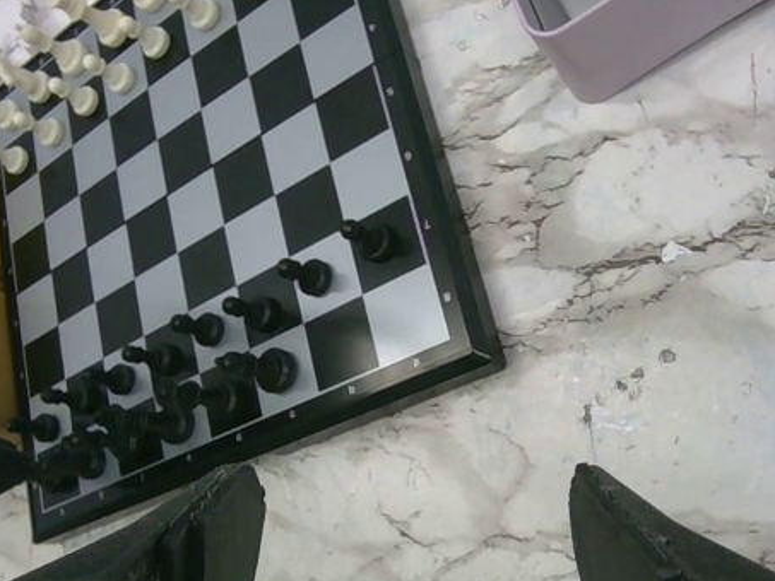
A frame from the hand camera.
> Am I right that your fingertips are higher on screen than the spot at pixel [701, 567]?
Yes.
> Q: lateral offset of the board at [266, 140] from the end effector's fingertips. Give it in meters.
0.074 m to the left.
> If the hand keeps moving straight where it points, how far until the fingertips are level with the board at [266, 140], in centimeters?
22.4 cm.
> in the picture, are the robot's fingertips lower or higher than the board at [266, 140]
Lower.
